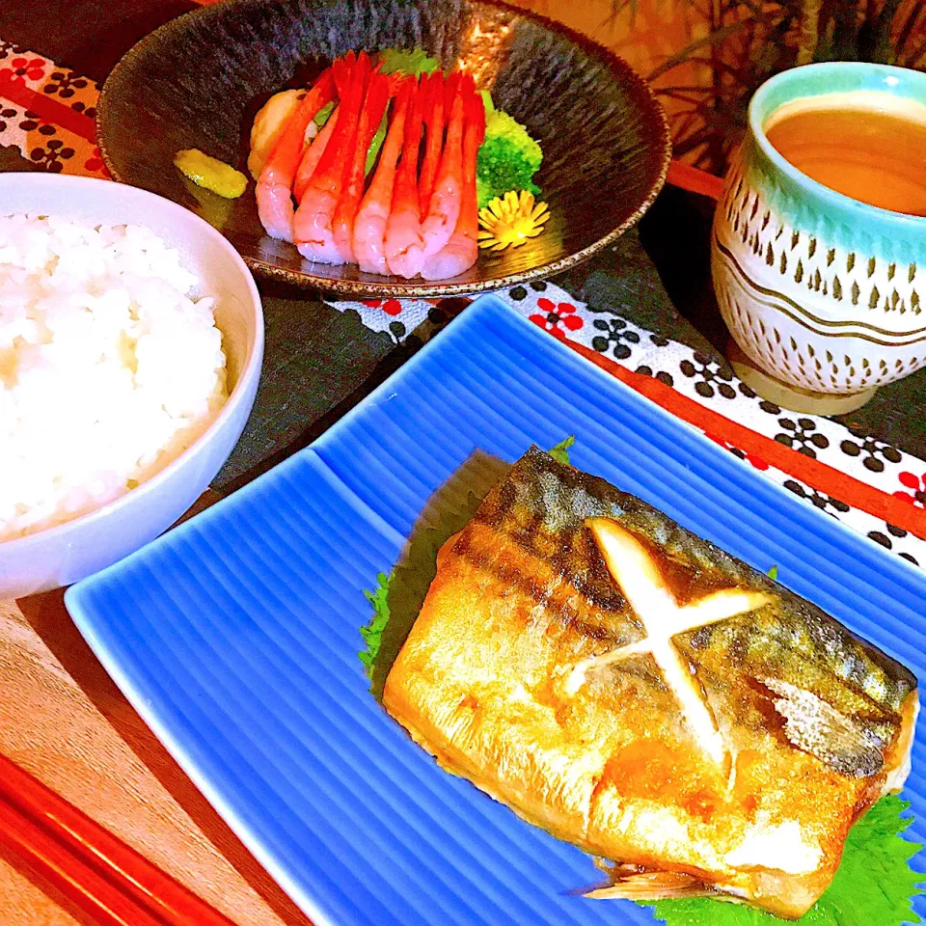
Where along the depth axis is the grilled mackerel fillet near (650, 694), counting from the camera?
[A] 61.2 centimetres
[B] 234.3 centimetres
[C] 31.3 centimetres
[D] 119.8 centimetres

C

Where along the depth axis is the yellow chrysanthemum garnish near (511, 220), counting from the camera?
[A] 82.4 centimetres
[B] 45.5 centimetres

B

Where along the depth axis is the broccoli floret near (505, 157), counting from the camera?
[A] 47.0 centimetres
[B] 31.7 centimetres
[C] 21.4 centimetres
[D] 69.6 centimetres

A

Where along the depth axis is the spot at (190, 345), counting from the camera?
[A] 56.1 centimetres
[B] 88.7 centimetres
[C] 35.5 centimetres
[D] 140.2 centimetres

C

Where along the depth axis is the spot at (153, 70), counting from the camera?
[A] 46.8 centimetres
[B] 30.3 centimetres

A

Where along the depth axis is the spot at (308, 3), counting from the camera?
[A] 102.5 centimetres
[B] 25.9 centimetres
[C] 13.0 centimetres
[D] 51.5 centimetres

D

